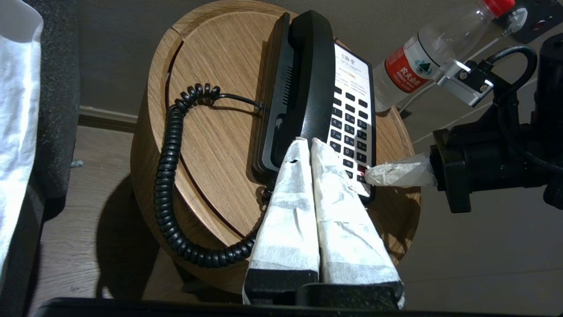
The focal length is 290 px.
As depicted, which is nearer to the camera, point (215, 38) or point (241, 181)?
point (241, 181)

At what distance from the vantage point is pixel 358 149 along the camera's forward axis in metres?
0.342

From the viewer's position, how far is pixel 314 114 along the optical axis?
273 millimetres

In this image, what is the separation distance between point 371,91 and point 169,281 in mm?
698

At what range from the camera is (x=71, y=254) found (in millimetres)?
670

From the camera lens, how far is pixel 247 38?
382 millimetres

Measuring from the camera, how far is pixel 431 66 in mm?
380

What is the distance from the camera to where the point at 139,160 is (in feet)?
0.949

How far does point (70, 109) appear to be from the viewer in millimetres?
500

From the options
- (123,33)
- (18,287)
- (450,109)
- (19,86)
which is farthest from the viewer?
(450,109)

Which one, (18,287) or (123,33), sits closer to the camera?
(18,287)

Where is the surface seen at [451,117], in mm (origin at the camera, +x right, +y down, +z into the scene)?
(592, -158, 1007)

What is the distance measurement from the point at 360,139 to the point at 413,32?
41.3 centimetres

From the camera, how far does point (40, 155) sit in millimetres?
397

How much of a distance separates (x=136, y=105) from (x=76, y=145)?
189 millimetres

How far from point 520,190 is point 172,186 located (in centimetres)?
100.2

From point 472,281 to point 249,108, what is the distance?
996mm

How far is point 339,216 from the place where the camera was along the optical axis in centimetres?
8.6

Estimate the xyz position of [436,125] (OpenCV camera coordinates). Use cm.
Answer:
(55.8, -13.4, 104.4)

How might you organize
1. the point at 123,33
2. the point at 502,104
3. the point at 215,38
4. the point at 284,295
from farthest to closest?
the point at 123,33, the point at 215,38, the point at 502,104, the point at 284,295

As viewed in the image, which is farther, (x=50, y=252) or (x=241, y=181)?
(x=50, y=252)

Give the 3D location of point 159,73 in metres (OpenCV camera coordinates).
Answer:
(-0.124, -0.087, 0.281)

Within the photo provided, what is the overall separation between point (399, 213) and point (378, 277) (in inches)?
14.09
